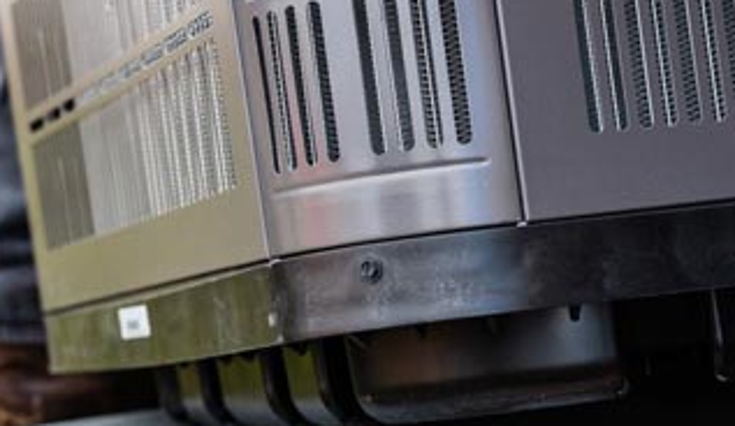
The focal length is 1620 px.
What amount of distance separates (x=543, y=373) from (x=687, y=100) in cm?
19

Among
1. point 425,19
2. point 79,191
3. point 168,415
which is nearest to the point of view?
point 425,19

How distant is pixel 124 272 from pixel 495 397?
0.37m

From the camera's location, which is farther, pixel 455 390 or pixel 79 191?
pixel 79 191

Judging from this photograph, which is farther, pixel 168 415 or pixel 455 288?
pixel 168 415

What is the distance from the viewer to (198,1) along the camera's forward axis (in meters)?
1.01

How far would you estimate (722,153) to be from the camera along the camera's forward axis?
3.15 ft

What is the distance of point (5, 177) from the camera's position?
1.90 m

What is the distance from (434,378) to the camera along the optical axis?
3.35 ft

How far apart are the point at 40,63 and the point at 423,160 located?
22.6 inches

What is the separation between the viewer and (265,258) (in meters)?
0.98

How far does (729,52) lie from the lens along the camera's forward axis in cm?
96

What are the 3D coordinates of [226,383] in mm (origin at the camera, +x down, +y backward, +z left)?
(139, -1322, 115)

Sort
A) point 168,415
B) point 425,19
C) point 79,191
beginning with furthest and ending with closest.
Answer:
point 168,415 → point 79,191 → point 425,19

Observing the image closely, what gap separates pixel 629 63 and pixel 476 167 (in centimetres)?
11

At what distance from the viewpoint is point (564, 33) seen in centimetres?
93

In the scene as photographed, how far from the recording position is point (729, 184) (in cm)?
96

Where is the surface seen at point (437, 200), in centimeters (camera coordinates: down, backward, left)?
(-1, -93, -4)

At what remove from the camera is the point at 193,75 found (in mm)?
1041

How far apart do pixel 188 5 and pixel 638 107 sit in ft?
0.97

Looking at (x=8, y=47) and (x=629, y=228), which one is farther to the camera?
(x=8, y=47)

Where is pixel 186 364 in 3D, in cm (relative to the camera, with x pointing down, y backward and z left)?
(13, -140, 16)

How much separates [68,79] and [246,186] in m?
0.40
